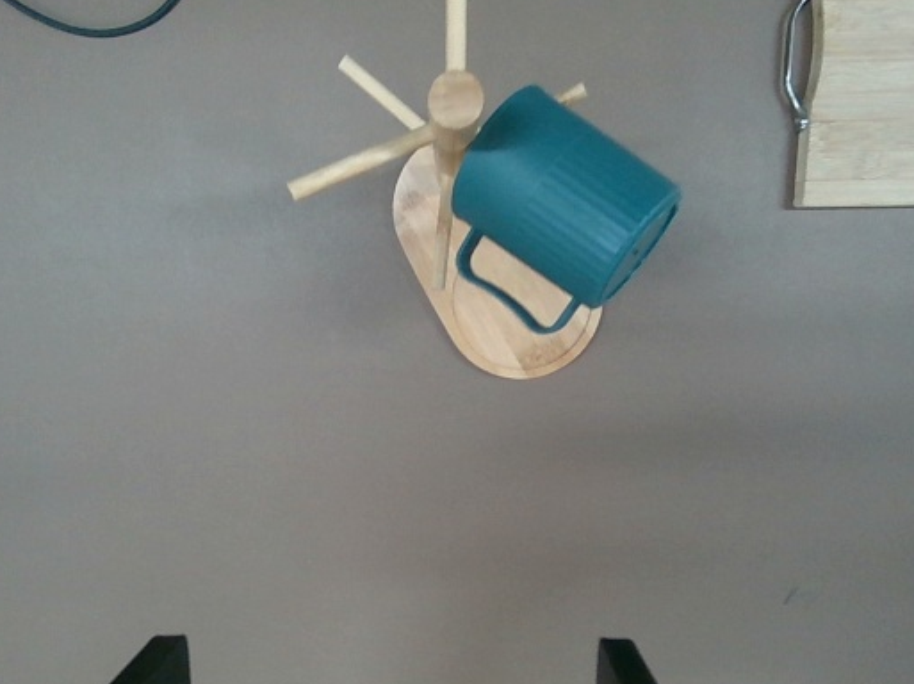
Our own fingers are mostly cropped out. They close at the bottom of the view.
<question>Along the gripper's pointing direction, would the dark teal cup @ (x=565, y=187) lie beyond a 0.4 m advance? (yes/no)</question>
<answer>no</answer>
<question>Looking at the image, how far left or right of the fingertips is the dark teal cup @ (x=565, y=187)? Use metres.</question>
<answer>0.071 right</answer>
